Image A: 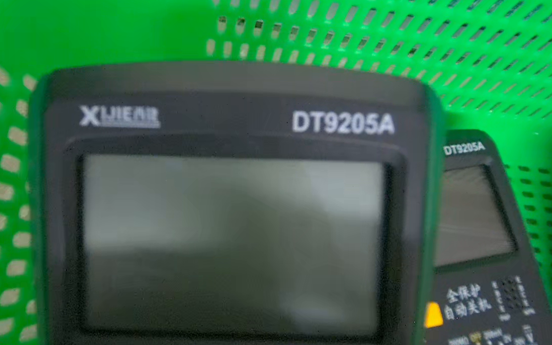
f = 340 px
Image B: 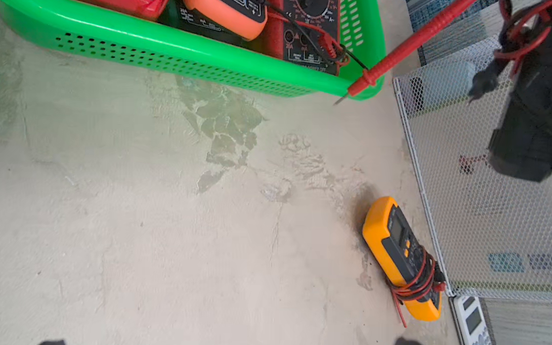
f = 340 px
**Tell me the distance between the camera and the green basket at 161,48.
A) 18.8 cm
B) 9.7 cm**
A

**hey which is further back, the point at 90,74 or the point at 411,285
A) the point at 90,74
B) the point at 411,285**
B

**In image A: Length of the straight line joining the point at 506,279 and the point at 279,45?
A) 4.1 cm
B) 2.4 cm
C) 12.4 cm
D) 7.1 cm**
C

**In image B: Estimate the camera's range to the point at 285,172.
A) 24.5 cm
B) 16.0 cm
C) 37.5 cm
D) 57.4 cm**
C

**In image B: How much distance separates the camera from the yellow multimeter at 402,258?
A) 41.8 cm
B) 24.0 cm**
A

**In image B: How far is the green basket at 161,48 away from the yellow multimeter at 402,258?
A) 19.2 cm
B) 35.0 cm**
B

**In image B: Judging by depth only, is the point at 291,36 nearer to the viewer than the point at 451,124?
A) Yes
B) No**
A

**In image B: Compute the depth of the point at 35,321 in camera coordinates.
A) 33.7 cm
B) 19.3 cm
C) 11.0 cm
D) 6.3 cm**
B

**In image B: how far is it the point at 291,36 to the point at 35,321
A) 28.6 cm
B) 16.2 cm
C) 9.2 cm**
A

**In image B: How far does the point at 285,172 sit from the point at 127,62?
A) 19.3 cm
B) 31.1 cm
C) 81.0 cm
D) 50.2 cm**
A

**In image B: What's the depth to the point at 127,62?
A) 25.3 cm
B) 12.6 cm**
A

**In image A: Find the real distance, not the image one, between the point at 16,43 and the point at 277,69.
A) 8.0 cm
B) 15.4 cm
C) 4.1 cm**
A

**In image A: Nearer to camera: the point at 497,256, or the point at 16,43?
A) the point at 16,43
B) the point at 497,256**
A

